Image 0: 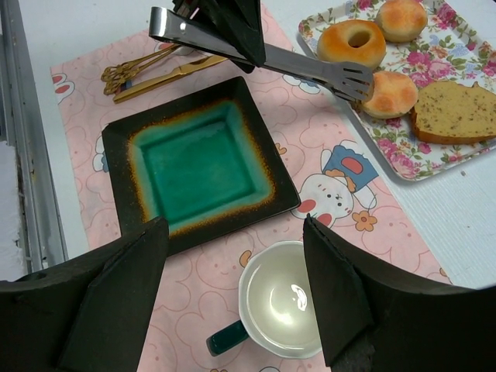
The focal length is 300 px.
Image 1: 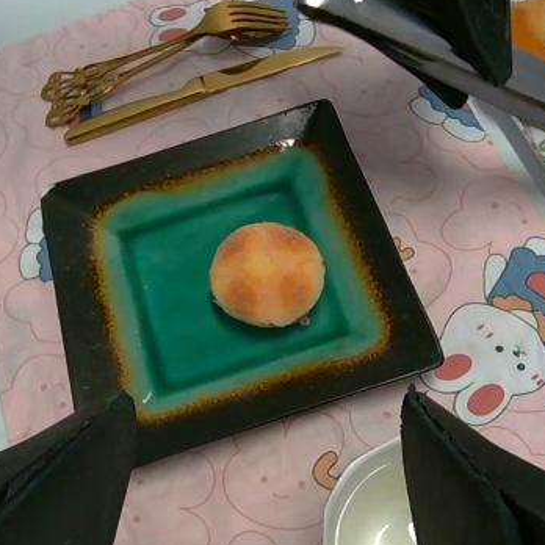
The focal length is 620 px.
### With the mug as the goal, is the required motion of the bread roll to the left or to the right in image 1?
Right

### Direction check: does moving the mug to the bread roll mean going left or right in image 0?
Right

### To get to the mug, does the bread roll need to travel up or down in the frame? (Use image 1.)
Down

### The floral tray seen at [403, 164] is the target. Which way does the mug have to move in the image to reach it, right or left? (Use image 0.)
Right

